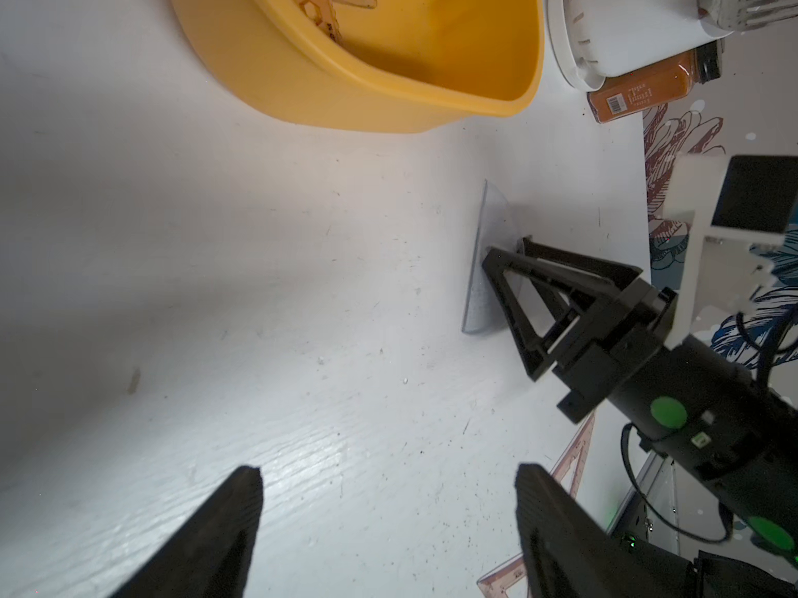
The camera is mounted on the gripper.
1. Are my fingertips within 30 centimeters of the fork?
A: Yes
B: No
B
